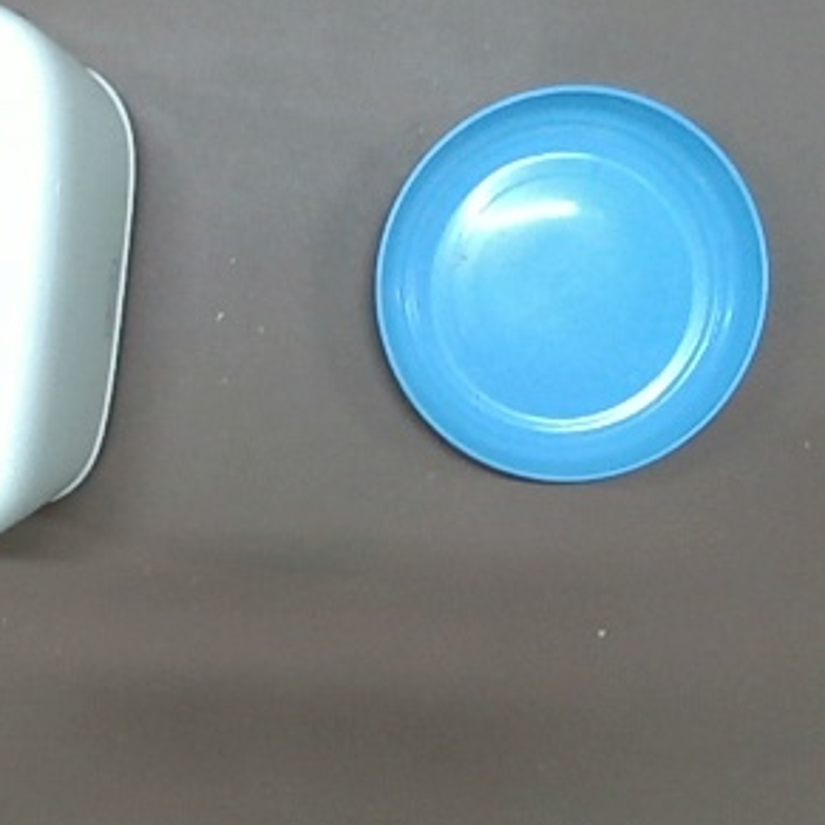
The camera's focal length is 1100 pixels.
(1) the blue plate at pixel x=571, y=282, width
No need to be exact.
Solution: around 20 cm
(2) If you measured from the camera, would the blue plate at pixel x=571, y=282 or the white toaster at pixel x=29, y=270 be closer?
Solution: the white toaster
